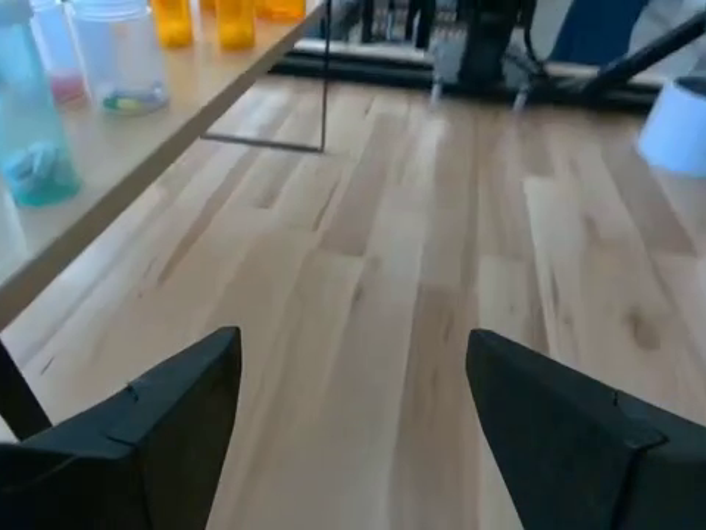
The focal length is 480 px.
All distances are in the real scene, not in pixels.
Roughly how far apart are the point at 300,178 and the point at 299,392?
24.5 centimetres

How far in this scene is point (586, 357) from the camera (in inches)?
12.37

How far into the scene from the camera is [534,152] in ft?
1.760

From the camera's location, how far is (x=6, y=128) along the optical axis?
0.450 ft

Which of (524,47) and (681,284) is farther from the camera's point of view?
(524,47)

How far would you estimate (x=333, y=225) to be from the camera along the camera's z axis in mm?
405

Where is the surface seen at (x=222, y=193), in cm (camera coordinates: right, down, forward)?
(-12.1, -6.6, 43.4)

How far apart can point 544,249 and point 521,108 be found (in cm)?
30.8

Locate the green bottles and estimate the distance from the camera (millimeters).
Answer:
(9, 119), 136 millimeters

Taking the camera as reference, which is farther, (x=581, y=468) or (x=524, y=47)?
(x=524, y=47)

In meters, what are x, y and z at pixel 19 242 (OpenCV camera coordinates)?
(-0.101, -0.007, 0.138)

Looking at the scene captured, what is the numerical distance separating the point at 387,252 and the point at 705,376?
22.1 centimetres

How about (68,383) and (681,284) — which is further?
(681,284)

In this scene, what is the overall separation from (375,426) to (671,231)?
332 mm

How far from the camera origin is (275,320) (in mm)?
320

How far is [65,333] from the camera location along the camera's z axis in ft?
0.975

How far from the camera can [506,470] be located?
9.2 cm

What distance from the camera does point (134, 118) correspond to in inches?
8.23
